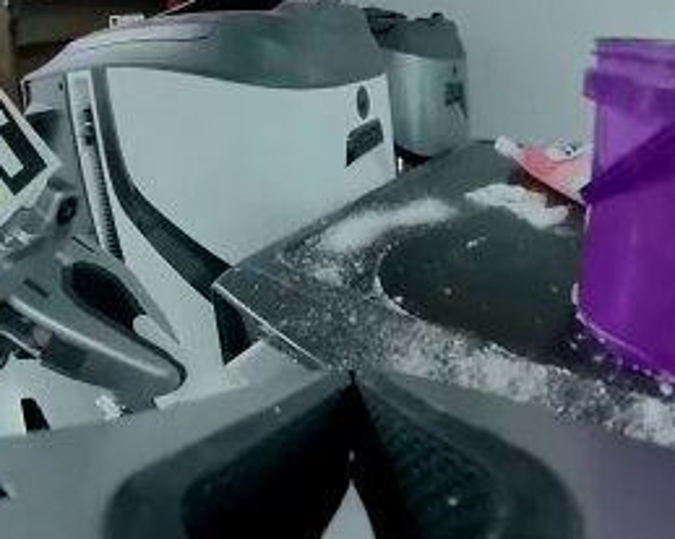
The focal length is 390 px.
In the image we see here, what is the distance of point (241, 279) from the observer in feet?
0.951

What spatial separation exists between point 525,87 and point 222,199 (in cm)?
126.8

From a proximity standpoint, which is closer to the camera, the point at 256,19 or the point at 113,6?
the point at 256,19

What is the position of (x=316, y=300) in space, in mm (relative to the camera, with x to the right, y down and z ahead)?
(-14, 21, 264)

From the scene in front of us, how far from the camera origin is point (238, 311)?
10.67 inches

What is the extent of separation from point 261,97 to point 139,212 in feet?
0.862

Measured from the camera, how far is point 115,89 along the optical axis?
0.464m

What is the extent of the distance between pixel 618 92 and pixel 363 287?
0.195m

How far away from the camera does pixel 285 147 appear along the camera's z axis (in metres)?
0.489

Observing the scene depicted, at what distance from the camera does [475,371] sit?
202 mm

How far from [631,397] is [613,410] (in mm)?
15

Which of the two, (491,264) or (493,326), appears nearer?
(493,326)

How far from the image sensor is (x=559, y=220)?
0.342m

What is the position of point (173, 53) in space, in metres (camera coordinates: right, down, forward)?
(-0.212, -0.264, 0.424)

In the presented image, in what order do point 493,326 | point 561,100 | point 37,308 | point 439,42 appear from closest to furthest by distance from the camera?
point 37,308
point 493,326
point 439,42
point 561,100

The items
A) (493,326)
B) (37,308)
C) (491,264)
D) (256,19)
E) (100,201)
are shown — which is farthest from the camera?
(100,201)

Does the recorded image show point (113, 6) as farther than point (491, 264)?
Yes

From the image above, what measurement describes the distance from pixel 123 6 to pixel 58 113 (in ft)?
3.807

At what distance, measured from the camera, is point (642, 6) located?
88.9 cm

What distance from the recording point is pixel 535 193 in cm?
39.5

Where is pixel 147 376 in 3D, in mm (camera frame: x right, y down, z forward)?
(-104, 62, 210)

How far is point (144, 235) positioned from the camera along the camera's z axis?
1.850 feet

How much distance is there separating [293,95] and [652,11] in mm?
1316
